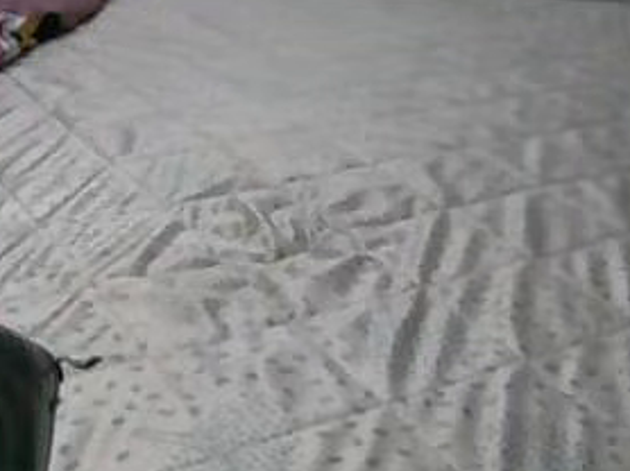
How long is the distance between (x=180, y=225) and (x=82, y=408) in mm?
224

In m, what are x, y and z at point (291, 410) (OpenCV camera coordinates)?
(-0.013, 0.094, 0.483)

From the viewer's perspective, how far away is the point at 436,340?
1.814 ft

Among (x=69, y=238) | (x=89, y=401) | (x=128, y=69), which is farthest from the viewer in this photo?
(x=128, y=69)

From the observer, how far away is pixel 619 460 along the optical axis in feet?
1.513

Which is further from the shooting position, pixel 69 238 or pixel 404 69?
pixel 404 69

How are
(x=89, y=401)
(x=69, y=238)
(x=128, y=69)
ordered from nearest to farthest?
(x=89, y=401) < (x=69, y=238) < (x=128, y=69)

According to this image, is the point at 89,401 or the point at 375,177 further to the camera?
the point at 375,177

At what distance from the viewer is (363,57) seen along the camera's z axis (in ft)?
3.484

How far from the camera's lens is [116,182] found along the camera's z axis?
744 millimetres

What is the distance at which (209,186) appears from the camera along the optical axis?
2.431 ft

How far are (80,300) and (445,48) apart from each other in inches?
26.18

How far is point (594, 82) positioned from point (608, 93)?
35 mm

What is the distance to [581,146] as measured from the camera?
2.799ft

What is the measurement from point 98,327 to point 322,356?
13.7 cm

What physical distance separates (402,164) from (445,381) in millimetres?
316

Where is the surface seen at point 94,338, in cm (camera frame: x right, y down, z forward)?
(-13.1, 6.2, 53.9)

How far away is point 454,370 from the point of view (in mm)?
527

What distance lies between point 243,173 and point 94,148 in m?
0.140

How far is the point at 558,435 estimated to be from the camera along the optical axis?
476 millimetres

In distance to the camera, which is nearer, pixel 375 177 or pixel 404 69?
pixel 375 177

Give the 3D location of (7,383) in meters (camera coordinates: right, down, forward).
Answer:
(-0.029, 0.014, 0.084)

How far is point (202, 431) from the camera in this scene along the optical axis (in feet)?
1.523
